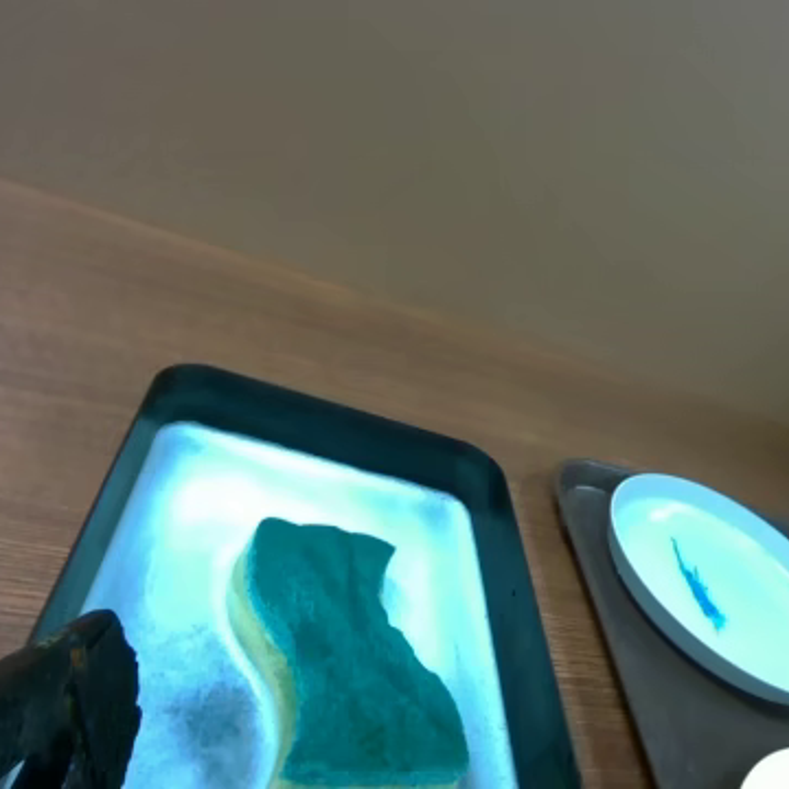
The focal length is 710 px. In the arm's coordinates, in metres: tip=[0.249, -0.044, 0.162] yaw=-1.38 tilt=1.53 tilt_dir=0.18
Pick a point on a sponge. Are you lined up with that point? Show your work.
Sponge: at (369, 715)
Spot straight below the gripper: below the image
Error right in the image ≈ 0.021 m
Error up in the image ≈ 0.096 m
Image right, in the arm's axes = (cos(yaw), sin(yaw)) = (cos(-1.38), sin(-1.38)) = (0.190, -0.982)
Image up, in the arm's axes = (-sin(yaw), cos(yaw)) = (0.982, 0.190)
Move = error right × image right + error up × image up = 0.021 × (0.190, -0.982) + 0.096 × (0.982, 0.190) = (0.098, -0.002) m
Goal = tip + move = (0.249, -0.044) + (0.098, -0.002) = (0.347, -0.046) m
Distance to move = √(0.098² + (-0.002)²) = 0.098 m
Lined up (within 0.02 m)? 0.098 ≥ 0.02, so no
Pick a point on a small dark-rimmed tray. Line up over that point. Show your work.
Small dark-rimmed tray: at (711, 730)
Spot straight below the gripper: below the image
Error right in the image ≈ 0.204 m
Error up in the image ≈ 0.167 m
Image right, in the arm's axes = (cos(yaw), sin(yaw)) = (cos(-1.38), sin(-1.38)) = (0.190, -0.982)
Image up, in the arm's axes = (-sin(yaw), cos(yaw)) = (0.982, 0.190)
Move = error right × image right + error up × image up = 0.204 × (0.190, -0.982) + 0.167 × (0.982, 0.190) = (0.203, -0.169) m
Goal = tip + move = (0.249, -0.044) + (0.203, -0.169) = (0.452, -0.213) m
Distance to move = √(0.203² + (-0.169)²) = 0.264 m
Already lined up (within 0.02 m)? 0.264 ≥ 0.02, so no
